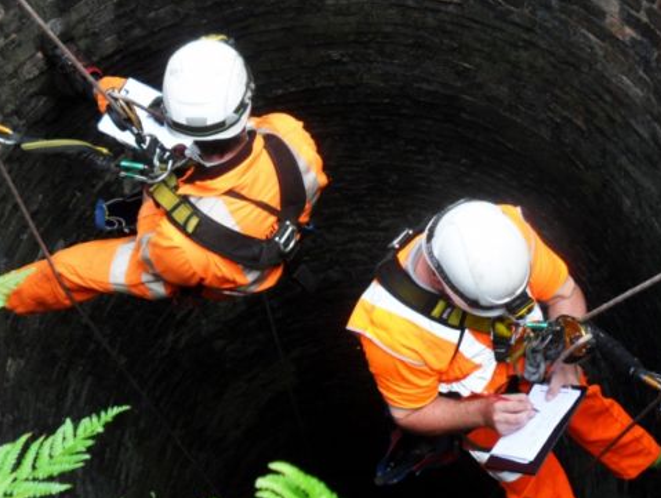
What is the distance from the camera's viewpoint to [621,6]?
467 cm

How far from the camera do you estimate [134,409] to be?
6758mm

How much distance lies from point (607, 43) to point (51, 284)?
2987 millimetres

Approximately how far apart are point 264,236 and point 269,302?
296 cm

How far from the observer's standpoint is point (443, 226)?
12.5 ft

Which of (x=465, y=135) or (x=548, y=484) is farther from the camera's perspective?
(x=465, y=135)

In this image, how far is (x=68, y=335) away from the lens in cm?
592

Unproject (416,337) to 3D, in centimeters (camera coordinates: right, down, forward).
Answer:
(35, 36, 395)

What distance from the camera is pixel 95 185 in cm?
581

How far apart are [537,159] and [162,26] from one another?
2.38 metres

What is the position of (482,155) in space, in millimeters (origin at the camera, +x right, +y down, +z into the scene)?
(991, -612, 6275)

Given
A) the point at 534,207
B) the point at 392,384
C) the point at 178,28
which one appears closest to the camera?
the point at 392,384

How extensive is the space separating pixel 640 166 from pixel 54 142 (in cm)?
304

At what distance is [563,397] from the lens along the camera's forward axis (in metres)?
4.27

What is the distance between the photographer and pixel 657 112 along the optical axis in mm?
4867

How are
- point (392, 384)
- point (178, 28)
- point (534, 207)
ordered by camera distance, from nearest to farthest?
point (392, 384), point (178, 28), point (534, 207)

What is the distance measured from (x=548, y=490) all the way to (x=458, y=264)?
144 centimetres

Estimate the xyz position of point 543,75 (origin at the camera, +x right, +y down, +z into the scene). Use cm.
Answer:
(120, -98, 538)

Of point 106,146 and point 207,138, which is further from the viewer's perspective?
point 106,146

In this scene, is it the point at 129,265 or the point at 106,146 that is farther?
the point at 106,146

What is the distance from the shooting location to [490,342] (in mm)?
4092

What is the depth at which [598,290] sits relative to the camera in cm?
612

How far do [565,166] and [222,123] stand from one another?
8.16 ft
